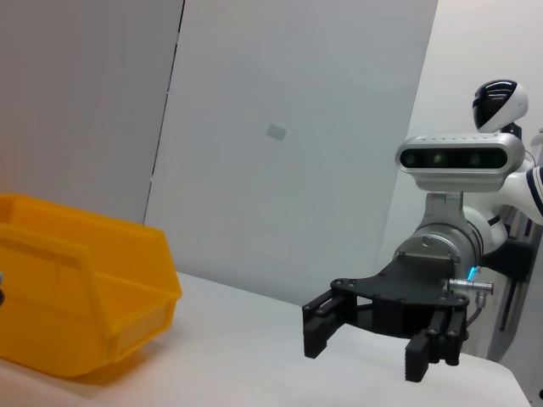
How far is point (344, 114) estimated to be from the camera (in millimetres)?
818

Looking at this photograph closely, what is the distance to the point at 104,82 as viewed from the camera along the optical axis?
0.699 metres

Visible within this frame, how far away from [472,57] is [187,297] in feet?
6.170

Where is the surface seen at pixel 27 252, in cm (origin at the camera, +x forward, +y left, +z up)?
(42.8, 19.6, -3.8)

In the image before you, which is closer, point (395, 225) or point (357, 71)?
point (357, 71)

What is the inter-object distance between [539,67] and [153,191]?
1.892m

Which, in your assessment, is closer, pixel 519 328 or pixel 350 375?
pixel 350 375

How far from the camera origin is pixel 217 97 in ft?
2.818

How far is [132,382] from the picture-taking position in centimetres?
46.4

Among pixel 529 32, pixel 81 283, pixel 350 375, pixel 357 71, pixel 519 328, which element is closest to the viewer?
pixel 81 283

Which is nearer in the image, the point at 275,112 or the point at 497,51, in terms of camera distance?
the point at 275,112

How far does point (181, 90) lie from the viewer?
87.1 centimetres

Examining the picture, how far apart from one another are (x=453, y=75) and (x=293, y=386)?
1993mm

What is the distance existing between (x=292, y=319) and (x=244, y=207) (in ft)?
0.696

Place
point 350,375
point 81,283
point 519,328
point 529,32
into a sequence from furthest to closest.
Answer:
point 529,32, point 519,328, point 350,375, point 81,283

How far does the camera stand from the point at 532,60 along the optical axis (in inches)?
83.98

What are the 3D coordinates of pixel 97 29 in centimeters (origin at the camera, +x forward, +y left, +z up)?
(65.9, 21.3, 22.4)

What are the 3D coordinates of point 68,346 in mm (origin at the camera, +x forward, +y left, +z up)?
(430, 163, -116)

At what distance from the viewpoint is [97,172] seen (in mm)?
732

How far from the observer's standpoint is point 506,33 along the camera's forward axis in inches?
83.52

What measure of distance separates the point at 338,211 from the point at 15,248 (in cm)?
51.0

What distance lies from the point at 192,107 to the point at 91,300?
0.514 m

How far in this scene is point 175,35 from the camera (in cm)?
85.8
